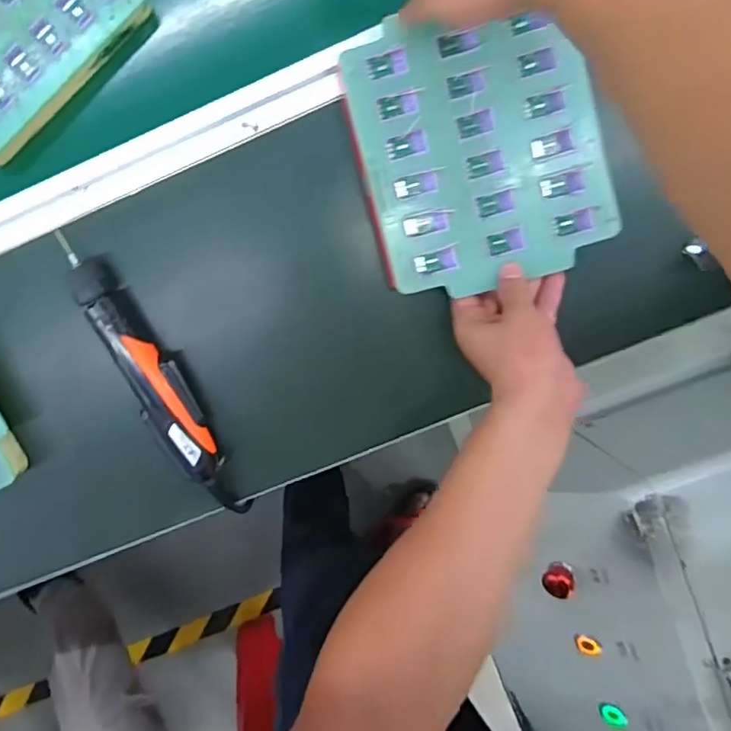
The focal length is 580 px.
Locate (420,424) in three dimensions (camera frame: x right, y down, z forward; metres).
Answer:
(0.042, 0.048, 0.554)

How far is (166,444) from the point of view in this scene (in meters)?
0.49

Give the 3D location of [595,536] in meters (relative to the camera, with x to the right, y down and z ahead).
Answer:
(0.175, 0.131, 0.531)

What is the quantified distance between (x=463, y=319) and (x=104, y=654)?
0.79 metres

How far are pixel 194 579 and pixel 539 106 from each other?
124.0 cm

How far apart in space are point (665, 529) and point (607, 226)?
0.23 m

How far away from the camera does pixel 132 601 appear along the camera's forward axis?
1.34m

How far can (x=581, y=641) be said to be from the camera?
0.57 metres

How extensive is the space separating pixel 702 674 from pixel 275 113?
1.831 ft

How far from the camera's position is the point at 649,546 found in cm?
50.7

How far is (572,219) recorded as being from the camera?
49.1 centimetres

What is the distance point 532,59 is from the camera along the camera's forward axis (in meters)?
0.45

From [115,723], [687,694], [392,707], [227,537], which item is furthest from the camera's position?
[227,537]

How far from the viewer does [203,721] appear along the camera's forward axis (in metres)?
1.34

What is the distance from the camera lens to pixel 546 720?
2.069 feet

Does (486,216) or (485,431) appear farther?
(486,216)

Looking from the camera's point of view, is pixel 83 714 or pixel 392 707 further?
pixel 83 714

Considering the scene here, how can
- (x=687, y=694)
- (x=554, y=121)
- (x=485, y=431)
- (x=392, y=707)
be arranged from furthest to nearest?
(x=687, y=694), (x=554, y=121), (x=485, y=431), (x=392, y=707)

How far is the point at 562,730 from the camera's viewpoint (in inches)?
24.60

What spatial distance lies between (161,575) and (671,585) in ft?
3.70

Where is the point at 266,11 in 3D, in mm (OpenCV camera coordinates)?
(-264, -935, 1394)

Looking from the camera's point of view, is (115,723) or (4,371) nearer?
(4,371)

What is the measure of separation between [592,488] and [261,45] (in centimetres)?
143.0
